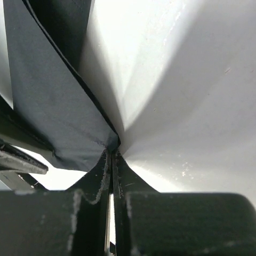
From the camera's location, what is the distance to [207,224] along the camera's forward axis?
0.032m

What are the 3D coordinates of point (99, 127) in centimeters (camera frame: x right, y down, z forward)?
(-1.9, 0.0, 13.8)

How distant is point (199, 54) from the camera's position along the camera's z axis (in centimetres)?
8.3

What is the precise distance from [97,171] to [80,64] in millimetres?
61

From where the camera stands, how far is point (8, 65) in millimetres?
157

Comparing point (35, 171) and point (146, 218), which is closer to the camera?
point (146, 218)

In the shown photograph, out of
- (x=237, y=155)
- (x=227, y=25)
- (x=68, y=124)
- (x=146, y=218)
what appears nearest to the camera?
(x=146, y=218)

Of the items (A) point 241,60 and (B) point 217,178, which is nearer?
(A) point 241,60

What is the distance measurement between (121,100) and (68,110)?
0.043 meters

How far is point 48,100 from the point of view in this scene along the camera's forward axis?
0.143 m

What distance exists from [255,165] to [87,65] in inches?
3.85

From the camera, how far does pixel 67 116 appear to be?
0.479 feet

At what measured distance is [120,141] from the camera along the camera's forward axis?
0.140 meters

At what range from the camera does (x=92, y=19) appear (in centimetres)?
9.7

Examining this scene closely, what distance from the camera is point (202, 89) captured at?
0.298ft

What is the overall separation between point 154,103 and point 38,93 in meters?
0.084

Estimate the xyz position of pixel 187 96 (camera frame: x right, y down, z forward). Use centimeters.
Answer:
(2.7, -1.4, 9.6)
